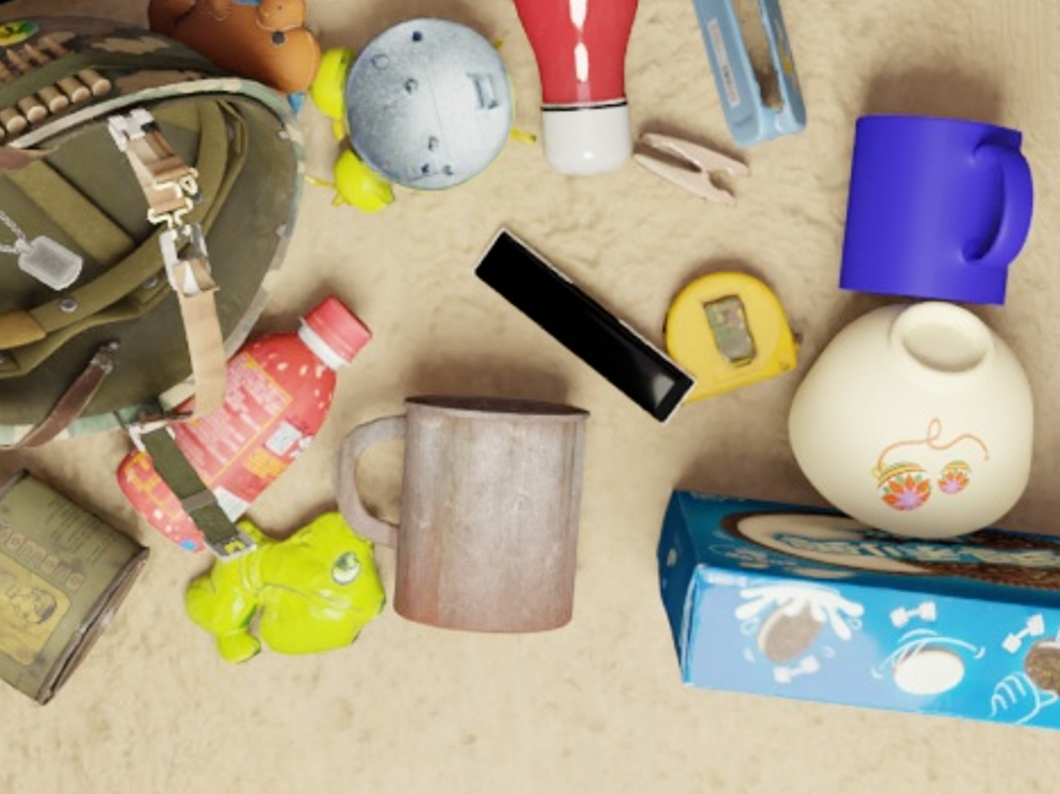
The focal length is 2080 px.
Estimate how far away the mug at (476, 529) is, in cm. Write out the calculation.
Edge pixels: (335, 494), (581, 494)
True size ~ 11.9 cm
Size in pixels = 581 - 335 = 246 px
Depth = focal length * true size / size in pixels = 2080 * 11.9 / 246 = 100.6 cm
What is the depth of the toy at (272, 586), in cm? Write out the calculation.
Edge pixels: (184, 594), (385, 594)
True size ~ 9.9 cm
Size in pixels = 385 - 184 = 201 px
Depth = focal length * true size / size in pixels = 2080 * 9.9 / 201 = 102.4 cm
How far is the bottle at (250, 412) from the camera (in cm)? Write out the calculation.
Edge pixels: (147, 523), (362, 320)
True size ~ 14.4 cm
Size in pixels = sqrt((362 - 147)**2 + (523 - 320)**2) = 296 px
Depth = focal length * true size / size in pixels = 2080 * 14.4 / 296 = 101.2 cm
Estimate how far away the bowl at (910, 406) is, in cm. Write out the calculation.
Edge pixels: (787, 421), (1035, 421)
True size ~ 11.7 cm
Size in pixels = 1035 - 787 = 248 px
Depth = focal length * true size / size in pixels = 2080 * 11.7 / 248 = 98.1 cm
